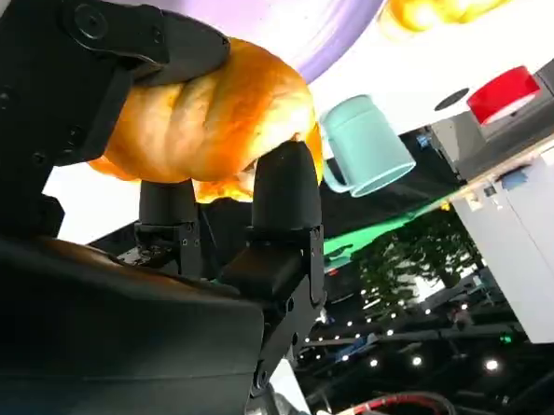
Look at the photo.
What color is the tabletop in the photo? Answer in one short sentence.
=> The tabletop is white.
Need depth of the spot at pixel <429, 238> from the camera. (in metres)
=> 4.12
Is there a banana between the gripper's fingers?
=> No, there isn't.
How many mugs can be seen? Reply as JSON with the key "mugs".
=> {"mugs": 1}
In three-dimensional space, how far apart are the spot at pixel <467, 140> and the purple plate at <288, 20> (metres)?
=> 2.01
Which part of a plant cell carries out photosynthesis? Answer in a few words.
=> The chloroplast
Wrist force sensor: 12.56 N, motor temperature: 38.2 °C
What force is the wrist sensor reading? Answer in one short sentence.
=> The wrist force sensor reads 12.56 N.
